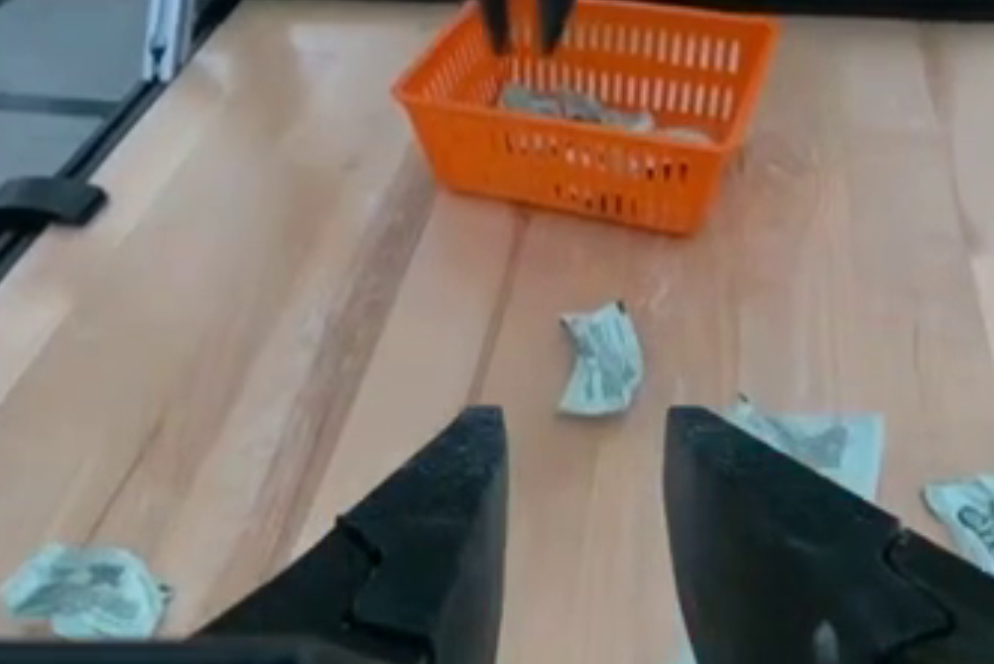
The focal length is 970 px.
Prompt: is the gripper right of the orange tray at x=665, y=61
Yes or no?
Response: No

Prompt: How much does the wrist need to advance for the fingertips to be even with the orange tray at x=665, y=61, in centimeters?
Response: 38.8

